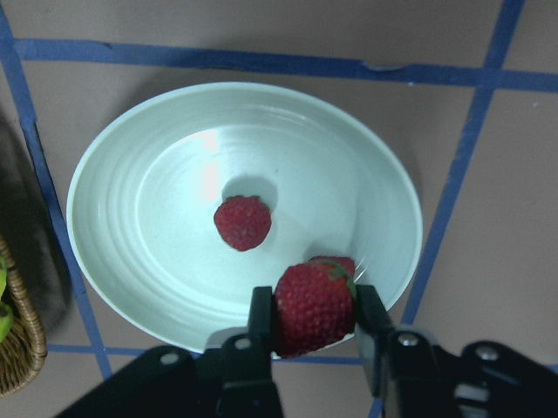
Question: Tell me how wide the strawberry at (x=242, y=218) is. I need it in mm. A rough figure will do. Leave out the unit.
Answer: 30

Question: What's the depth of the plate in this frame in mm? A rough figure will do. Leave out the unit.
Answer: 224

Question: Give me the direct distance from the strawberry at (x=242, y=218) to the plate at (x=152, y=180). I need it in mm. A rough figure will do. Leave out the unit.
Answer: 56

